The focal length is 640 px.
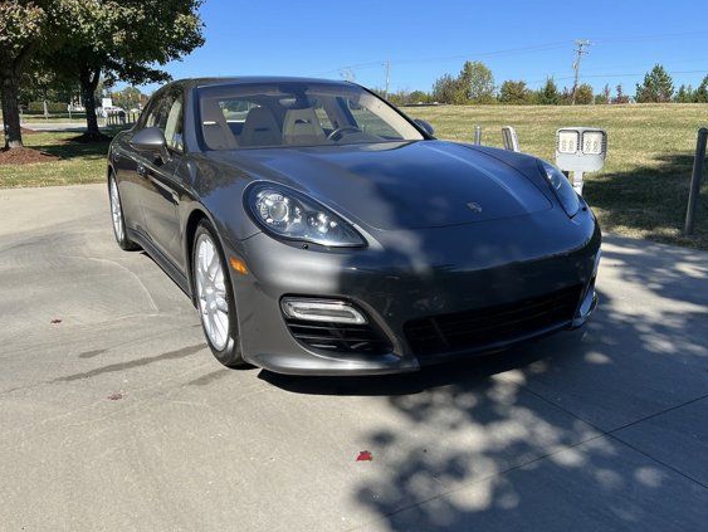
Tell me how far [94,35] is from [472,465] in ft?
47.7

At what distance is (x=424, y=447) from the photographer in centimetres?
254

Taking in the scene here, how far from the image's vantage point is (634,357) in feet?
10.8

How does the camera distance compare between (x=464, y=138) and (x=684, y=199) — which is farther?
(x=464, y=138)

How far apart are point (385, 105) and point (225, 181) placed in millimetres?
1995

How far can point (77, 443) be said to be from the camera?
263 centimetres

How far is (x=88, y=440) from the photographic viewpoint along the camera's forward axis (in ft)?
8.68

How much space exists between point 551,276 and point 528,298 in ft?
0.52

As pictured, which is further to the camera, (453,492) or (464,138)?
(464,138)

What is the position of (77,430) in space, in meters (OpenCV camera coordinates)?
(-1.17, 0.70, 2.73)

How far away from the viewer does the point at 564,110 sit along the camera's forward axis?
92.8 ft

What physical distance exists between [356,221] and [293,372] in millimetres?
685

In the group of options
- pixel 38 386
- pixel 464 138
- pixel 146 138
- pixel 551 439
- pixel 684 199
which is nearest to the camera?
pixel 551 439

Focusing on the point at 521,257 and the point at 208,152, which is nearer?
the point at 521,257

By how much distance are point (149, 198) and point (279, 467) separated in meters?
2.55

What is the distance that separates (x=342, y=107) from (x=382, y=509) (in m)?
2.96

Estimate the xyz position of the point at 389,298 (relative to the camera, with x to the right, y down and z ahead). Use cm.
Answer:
(14, 13, 254)

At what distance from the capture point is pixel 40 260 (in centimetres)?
568

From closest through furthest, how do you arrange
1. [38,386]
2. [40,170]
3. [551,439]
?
[551,439] → [38,386] → [40,170]

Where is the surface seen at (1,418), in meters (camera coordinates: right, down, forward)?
(-1.56, 0.67, 2.86)

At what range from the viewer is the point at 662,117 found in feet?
65.9

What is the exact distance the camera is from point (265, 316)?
269cm

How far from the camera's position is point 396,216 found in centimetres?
277
